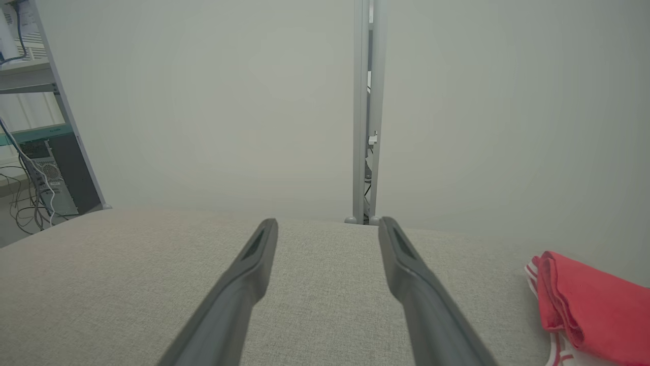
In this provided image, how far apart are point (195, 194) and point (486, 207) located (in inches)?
35.24

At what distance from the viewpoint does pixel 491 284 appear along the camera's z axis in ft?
0.969

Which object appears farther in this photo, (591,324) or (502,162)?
(502,162)

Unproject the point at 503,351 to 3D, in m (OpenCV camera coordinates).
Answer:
(0.159, 0.132, 0.216)

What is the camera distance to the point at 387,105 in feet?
2.119

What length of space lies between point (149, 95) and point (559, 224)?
122.1cm

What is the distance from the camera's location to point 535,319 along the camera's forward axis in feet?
0.813

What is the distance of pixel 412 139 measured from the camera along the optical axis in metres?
0.661

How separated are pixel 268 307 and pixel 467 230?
63.7 cm

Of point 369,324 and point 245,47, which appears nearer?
point 369,324

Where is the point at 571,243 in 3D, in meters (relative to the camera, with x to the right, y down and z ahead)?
(0.662, 0.112, 0.652)

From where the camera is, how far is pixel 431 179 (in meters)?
0.684

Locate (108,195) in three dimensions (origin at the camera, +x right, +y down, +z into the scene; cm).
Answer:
(-81.6, -2.5, 92.5)

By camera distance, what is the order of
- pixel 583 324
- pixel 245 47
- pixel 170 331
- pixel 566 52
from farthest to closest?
pixel 245 47
pixel 566 52
pixel 170 331
pixel 583 324

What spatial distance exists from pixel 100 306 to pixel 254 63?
630 millimetres

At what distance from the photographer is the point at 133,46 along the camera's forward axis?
70.4cm

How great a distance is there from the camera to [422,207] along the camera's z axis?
2.354ft

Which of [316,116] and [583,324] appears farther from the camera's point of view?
[316,116]

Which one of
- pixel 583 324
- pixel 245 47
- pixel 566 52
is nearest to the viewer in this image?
pixel 583 324

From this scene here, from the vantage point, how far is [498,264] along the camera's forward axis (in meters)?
0.332

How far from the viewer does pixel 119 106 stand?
78.0cm

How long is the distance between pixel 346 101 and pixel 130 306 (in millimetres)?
608

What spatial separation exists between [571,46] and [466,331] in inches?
29.97
